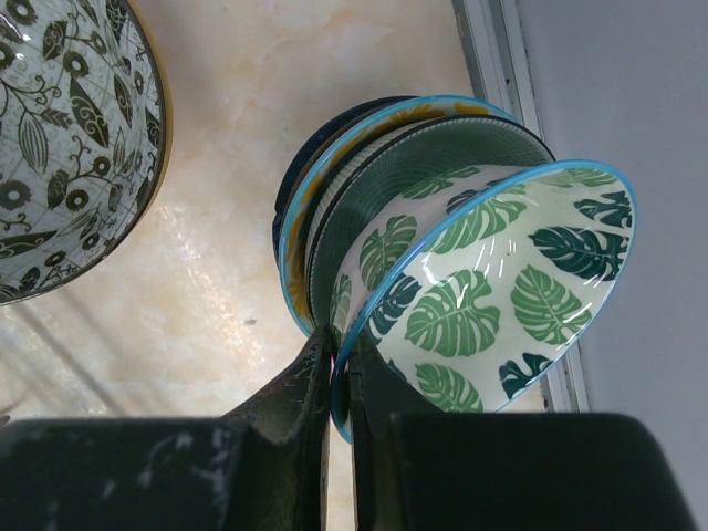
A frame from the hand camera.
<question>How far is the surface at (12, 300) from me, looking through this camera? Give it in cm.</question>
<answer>Its depth is about 13.0 cm.</answer>
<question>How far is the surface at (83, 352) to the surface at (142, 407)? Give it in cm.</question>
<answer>Just about 5.0 cm.</answer>
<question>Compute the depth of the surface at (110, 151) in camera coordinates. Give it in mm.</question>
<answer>It's about 160 mm away.</answer>
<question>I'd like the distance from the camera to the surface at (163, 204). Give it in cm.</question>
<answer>22.8 cm from the camera.</answer>
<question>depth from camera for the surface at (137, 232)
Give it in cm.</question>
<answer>Estimated at 23.1 cm.</answer>
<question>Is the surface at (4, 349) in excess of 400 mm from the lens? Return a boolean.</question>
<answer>false</answer>
